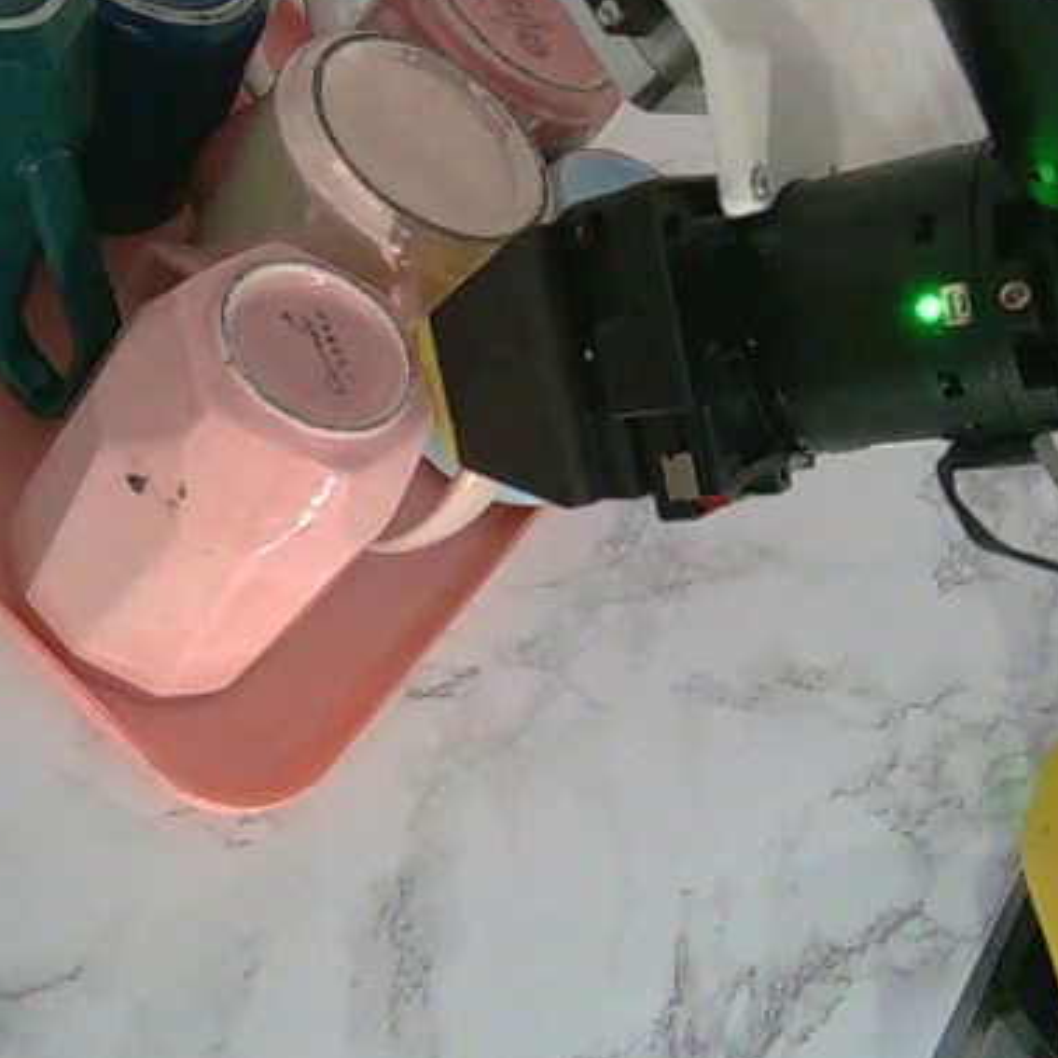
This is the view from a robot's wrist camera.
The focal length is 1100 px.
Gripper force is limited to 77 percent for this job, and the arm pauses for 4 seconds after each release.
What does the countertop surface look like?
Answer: White marble with grey veins
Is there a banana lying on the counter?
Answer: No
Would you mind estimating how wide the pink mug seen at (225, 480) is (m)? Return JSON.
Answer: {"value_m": 0.071}
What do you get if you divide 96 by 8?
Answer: Dividing 96 by 8 gives 12.
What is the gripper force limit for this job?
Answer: The gripper force is limited to 77 percent.
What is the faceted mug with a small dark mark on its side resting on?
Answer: A pink tray
